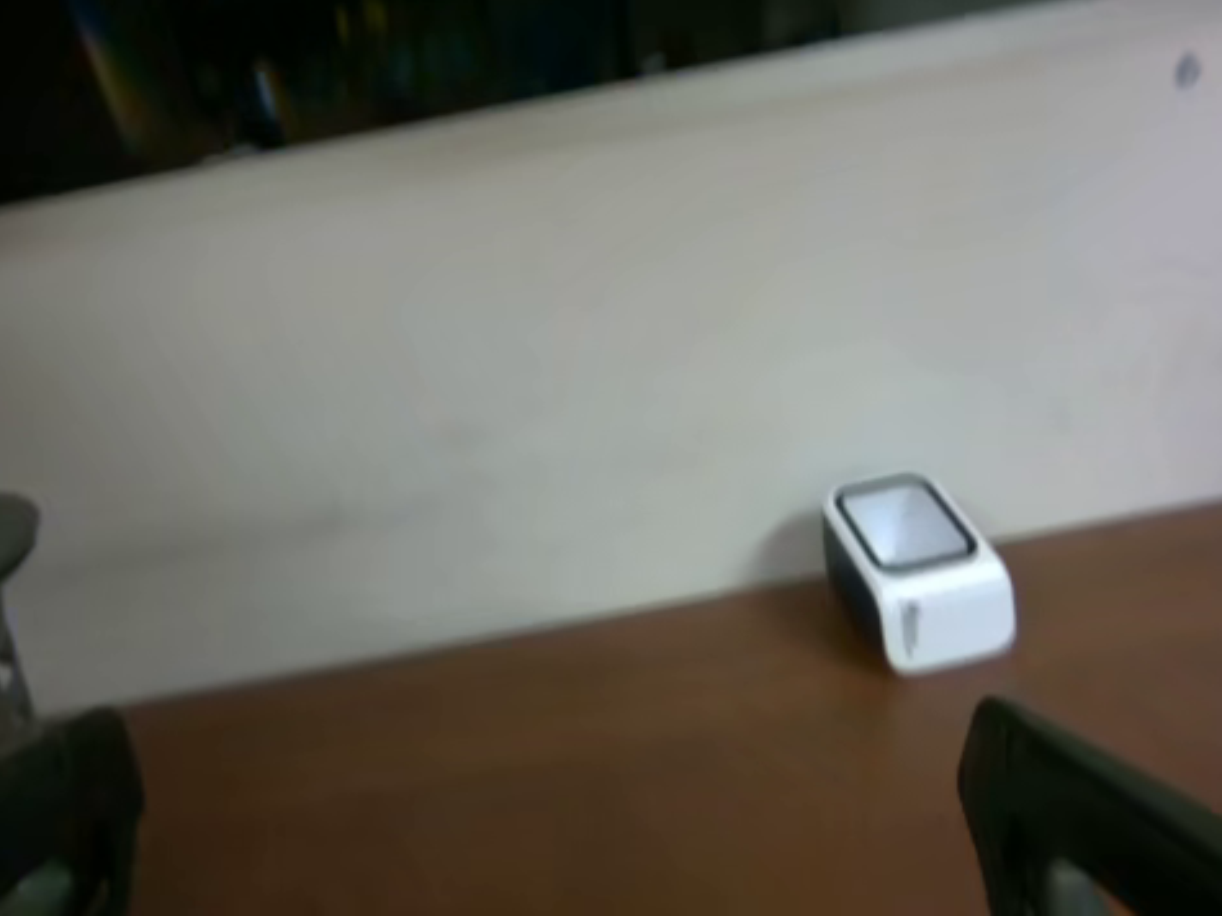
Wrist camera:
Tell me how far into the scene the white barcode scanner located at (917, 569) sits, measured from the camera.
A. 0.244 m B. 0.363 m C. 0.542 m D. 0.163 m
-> C. 0.542 m
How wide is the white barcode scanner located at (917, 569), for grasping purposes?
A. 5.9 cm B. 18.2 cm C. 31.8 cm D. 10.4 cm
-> D. 10.4 cm
